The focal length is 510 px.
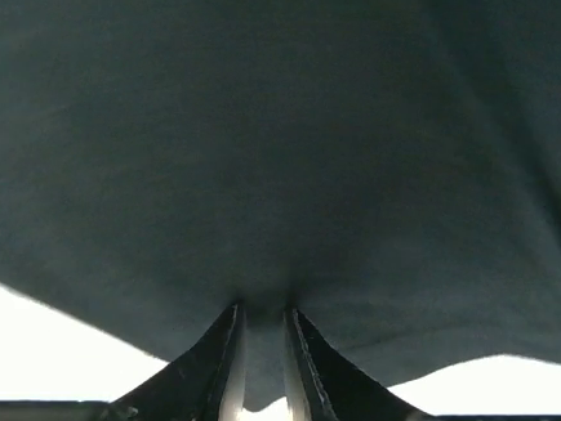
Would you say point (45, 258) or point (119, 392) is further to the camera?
point (119, 392)

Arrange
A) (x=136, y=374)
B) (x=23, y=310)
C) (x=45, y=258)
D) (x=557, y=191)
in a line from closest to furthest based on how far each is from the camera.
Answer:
(x=557, y=191), (x=45, y=258), (x=23, y=310), (x=136, y=374)

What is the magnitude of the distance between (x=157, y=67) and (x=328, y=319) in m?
0.092

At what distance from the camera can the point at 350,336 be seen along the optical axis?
16.1 cm

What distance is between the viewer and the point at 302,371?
0.092 m

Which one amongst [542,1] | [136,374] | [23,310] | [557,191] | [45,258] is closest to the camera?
[542,1]

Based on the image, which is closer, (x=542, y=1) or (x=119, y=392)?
(x=542, y=1)

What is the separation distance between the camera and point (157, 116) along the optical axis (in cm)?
10.4

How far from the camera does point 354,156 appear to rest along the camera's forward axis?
4.24 inches

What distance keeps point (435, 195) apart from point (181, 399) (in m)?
0.070

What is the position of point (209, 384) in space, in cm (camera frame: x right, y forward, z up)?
(-1.2, 8.4, -3.0)

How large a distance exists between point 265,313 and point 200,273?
1.00 inches

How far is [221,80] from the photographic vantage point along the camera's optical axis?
0.097 metres

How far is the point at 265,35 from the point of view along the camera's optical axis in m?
0.090

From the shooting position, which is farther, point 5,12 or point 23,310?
point 23,310

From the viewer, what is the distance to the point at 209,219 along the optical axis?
0.126m

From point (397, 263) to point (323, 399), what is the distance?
62 millimetres

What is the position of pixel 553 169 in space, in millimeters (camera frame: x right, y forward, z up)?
(56, 106, 8)

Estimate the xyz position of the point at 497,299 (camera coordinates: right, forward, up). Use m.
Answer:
(0.059, 0.138, -0.024)

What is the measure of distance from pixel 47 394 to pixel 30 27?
0.651 feet

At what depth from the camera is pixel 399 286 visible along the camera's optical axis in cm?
13.9

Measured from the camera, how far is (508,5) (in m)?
0.083

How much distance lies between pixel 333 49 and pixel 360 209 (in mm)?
40
